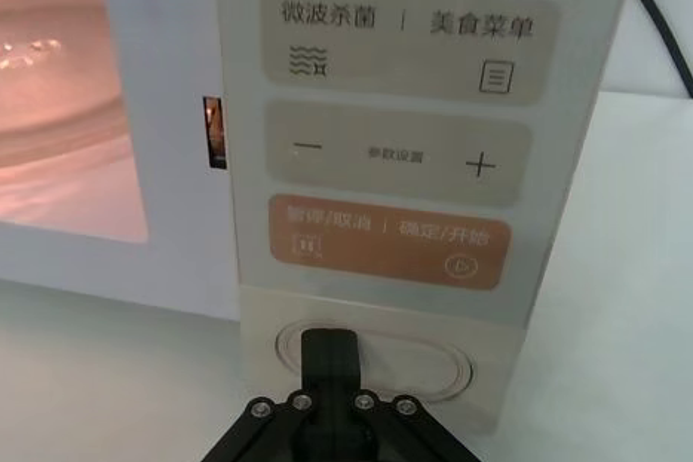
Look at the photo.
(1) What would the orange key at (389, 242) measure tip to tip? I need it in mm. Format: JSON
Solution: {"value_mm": 59}
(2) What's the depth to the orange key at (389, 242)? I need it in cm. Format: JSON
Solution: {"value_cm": 14.6}
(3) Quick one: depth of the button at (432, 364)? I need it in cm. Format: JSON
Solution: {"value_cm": 16.6}
